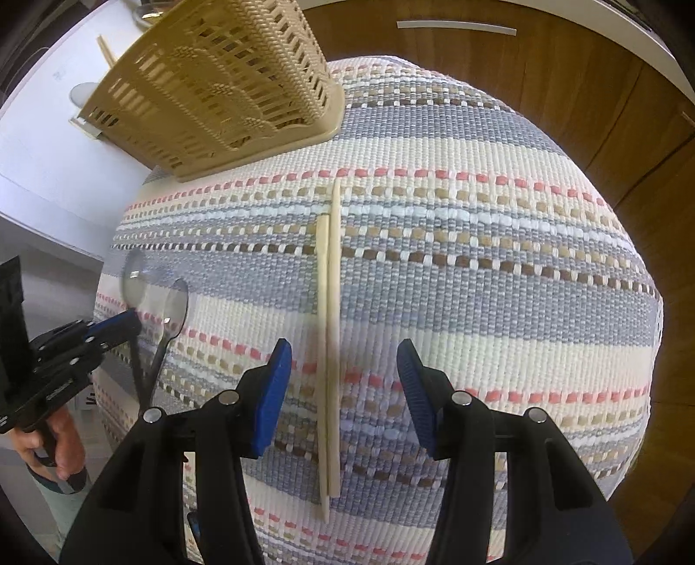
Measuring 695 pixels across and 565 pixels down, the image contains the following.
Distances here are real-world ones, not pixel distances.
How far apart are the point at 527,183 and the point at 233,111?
196 millimetres

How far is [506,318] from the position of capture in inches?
4.81

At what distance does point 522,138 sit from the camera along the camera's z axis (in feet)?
0.44

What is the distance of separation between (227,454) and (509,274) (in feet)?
0.48

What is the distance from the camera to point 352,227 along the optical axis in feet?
0.52

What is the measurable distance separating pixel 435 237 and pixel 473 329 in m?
0.05

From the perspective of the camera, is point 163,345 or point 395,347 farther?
point 163,345

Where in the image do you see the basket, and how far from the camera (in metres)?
(216, 87), 0.117 metres

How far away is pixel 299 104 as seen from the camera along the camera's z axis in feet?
0.47

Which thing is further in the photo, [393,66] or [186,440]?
[393,66]

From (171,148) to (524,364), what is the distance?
297mm

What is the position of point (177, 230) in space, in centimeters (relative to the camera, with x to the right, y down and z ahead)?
(-15.9, -5.0, 21.3)

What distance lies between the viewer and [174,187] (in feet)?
0.76

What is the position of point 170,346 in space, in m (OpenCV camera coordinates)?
(-0.150, 0.054, 0.188)

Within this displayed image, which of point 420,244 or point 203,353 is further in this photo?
point 203,353

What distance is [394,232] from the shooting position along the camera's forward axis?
0.491ft

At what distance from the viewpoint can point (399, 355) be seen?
0.12 m

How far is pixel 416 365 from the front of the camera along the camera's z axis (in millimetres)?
98
